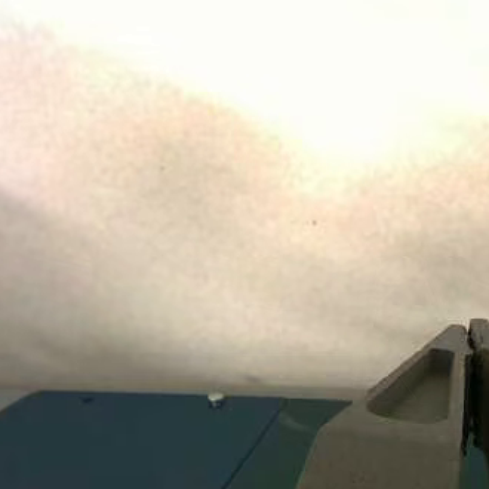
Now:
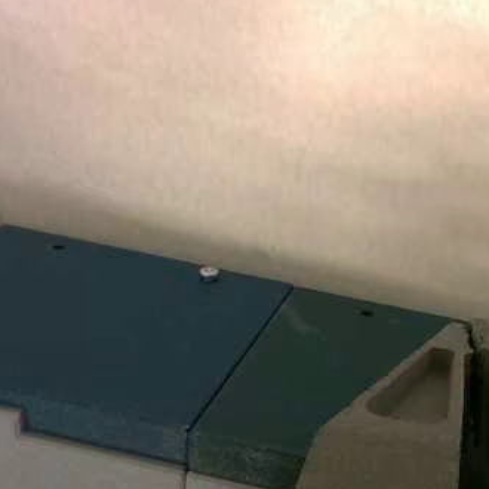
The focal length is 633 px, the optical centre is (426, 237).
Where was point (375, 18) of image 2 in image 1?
hidden
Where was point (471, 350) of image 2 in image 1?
on the gripper
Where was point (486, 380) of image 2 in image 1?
on the gripper
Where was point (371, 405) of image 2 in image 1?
on the gripper
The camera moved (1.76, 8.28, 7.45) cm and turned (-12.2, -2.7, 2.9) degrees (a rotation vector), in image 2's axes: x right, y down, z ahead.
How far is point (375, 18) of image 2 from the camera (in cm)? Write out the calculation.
In image 1: hidden, so can't triangulate
Estimated depth ≈ 18.2 cm
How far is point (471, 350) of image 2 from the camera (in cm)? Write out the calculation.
In image 1: it moves with the camera, so can't triangulate
Estimated depth ≈ 12.4 cm
